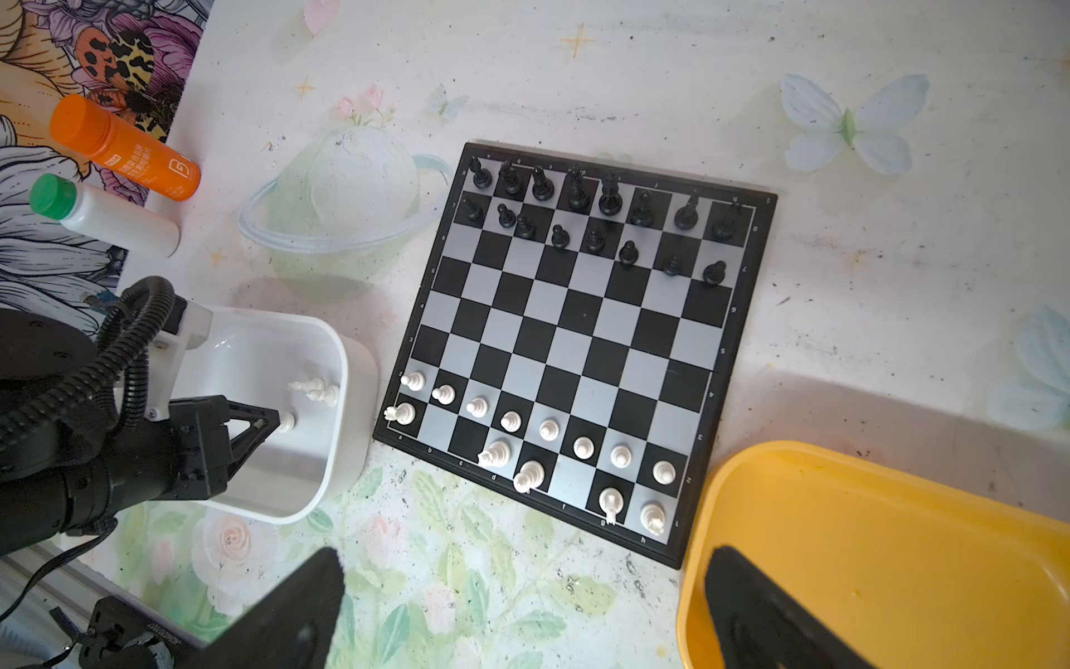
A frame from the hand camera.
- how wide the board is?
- In reality, the board is 0.281 m wide.
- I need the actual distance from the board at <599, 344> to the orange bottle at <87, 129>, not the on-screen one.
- The direct distance between the board at <599, 344> and the orange bottle at <87, 129> works out to 0.547 m.
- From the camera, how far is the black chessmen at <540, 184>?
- Measured from the camera, the black chessmen at <540, 184> is 0.335 m away.
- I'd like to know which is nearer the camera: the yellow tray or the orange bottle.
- From the camera's viewpoint, the closer of the yellow tray and the orange bottle is the yellow tray.
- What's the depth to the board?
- From the lens, the board is about 0.316 m away.
